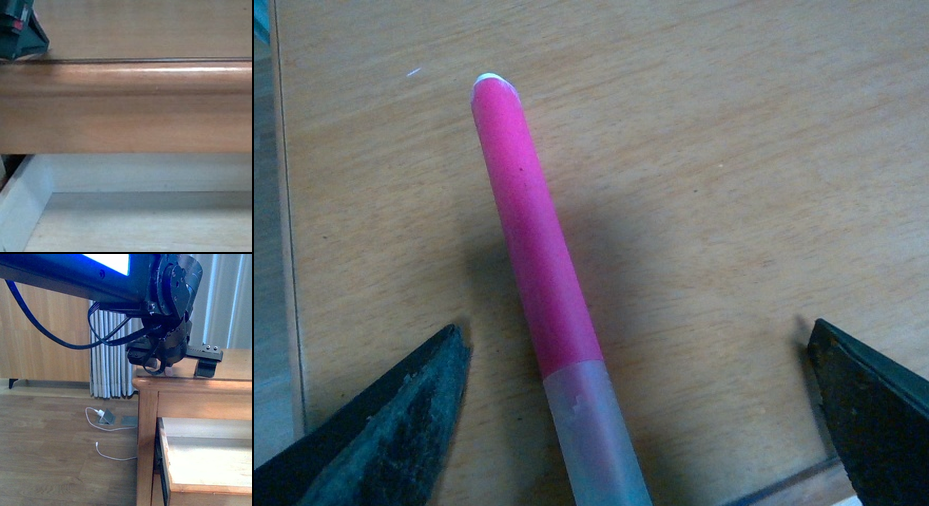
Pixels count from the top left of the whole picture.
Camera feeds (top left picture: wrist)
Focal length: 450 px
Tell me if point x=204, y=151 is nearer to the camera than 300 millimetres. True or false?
False.
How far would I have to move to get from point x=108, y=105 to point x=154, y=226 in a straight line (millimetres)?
160 millimetres.
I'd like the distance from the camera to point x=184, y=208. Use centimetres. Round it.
51 centimetres.
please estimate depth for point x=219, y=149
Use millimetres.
405 millimetres.
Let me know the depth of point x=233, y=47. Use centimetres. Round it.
39 centimetres.
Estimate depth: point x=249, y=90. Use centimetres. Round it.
37 centimetres.
